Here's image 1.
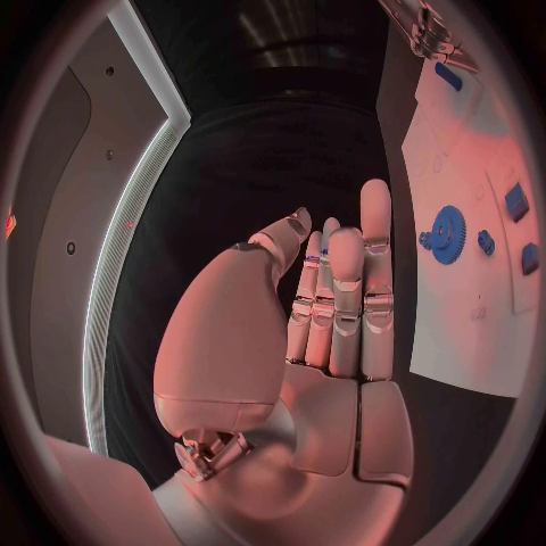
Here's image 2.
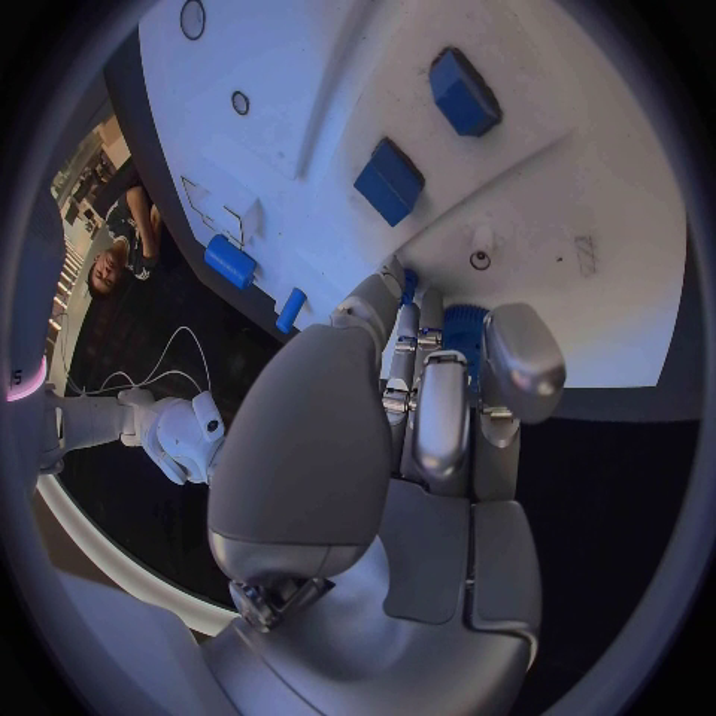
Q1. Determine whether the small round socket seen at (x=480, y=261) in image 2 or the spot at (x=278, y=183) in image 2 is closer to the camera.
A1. small round socket seen at (x=480, y=261) in image 2

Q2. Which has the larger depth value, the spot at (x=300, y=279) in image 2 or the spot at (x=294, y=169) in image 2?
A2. spot at (x=300, y=279) in image 2

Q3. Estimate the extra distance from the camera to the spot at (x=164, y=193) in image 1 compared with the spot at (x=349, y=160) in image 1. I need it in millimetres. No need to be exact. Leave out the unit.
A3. 304

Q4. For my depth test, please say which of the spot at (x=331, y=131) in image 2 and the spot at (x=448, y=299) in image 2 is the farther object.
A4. spot at (x=448, y=299) in image 2

